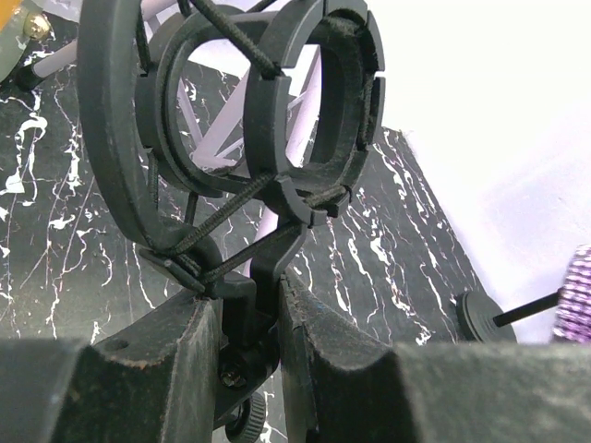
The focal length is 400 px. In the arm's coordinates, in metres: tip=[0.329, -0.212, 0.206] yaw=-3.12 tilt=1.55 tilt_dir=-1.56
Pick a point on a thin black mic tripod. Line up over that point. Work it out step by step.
Thin black mic tripod: pixel (270, 263)
Where the gripper would land: (248, 272)
Offset right in the image ≈ -0.005 m, after correcting for the viewing angle (in raw pixels, the point is right of the landing spot)
Offset up in the image ≈ -0.010 m, after correcting for the viewing angle (in raw pixels, the point is above the landing spot)
Image right, in the arm's axes = (cos(yaw), sin(yaw)) = (cos(-3.12), sin(-3.12)) = (-1.000, -0.022)
Image up, in the arm's axes = (-sin(yaw), cos(yaw)) = (0.022, -1.000)
Move = offset right * image right + offset up * image up = -0.005 * (-1.000, -0.022) + (-0.010) * (0.022, -1.000) = (0.005, 0.010) m
Target = tip + move = (0.329, -0.212) + (0.005, 0.010) = (0.334, -0.202) m
Length of the move = sqrt(0.005^2 + 0.010^2) = 0.011 m
Lined up to begin with (within 0.02 m)? 0.011 < 0.02, so yes
